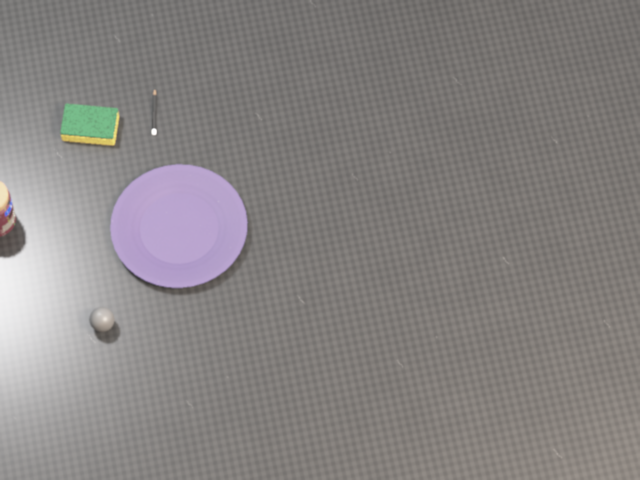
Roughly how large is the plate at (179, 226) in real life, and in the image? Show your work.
Real size ≈ 23.5 cm
Opposite edges: (111, 226), (246, 226)
Size in the image = 246 - 111 = 135 px
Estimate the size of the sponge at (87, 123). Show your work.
Real size ≈ 9.6 cm
Opposite edges: (62, 121), (116, 126)
Size in the image = sqrt((116 - 62)^2 + (126 - 121)^2) = 54 px
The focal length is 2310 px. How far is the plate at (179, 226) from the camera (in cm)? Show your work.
Depth = focal length * real size / size in the image = 2310 * 23.5 / 135 = 402.1 cm
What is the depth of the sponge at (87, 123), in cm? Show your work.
Depth = focal length * real size / size in the image = 2310 * 9.6 / 54 = 410.7 cm
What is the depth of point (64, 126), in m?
4.090
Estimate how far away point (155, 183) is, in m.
4.060
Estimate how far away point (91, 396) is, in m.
3.899
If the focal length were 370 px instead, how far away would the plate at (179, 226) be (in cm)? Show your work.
Depth = focal length * real size / size in the image = 370 * 23.5 / 135 = 64.4 cm
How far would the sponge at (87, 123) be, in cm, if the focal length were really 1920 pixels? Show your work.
Depth = focal length * real size / size in the image = 1920 * 9.6 / 54 = 341.3 cm
